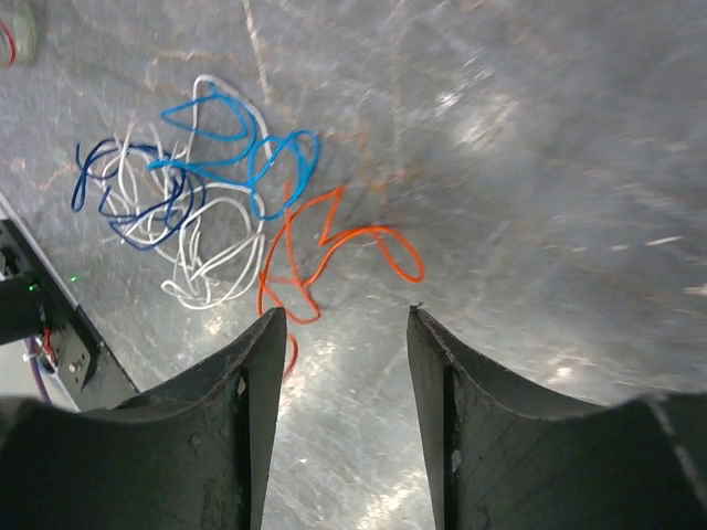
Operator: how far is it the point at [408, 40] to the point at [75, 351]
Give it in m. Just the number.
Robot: 0.417
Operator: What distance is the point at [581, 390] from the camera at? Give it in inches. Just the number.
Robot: 6.8
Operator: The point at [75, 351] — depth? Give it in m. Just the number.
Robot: 0.417
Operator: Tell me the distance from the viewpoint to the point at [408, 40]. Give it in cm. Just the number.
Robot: 18.0
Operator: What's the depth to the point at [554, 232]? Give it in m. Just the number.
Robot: 0.165
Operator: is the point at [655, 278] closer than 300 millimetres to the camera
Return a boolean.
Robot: true
